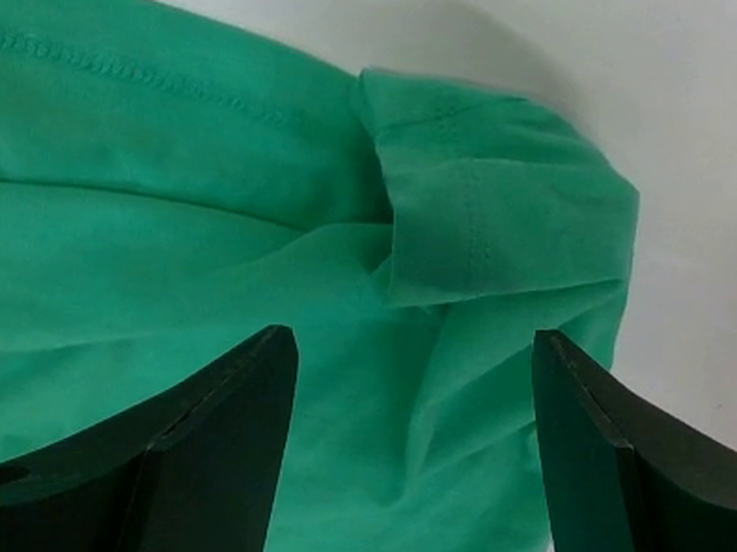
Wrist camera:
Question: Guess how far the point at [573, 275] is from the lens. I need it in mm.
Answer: The point at [573, 275] sits about 161mm away.

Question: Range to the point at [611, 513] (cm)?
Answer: The camera is 8.1cm from the point at [611, 513].

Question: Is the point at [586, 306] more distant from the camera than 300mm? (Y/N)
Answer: N.

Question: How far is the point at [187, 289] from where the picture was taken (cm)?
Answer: About 17.5cm.

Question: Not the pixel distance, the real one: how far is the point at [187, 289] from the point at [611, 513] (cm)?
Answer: About 11.9cm apart.

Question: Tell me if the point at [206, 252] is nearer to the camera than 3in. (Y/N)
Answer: N.

